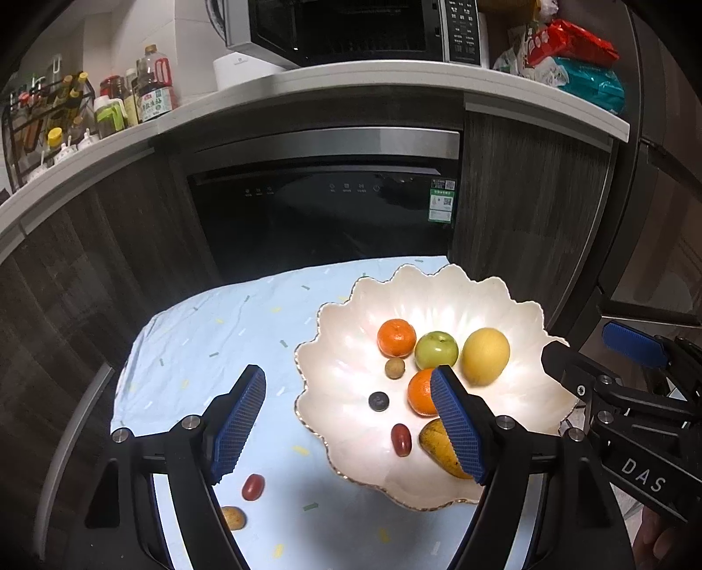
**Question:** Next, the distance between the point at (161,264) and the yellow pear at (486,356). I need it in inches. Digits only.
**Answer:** 26.4

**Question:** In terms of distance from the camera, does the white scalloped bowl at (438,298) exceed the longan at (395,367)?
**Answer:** yes

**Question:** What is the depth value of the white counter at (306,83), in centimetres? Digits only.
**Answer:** 32.2

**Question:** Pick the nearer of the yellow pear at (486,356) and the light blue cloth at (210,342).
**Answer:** yellow pear

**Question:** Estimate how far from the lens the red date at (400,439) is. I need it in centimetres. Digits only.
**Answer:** 22.0

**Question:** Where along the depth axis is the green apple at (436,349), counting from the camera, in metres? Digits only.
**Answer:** 0.262

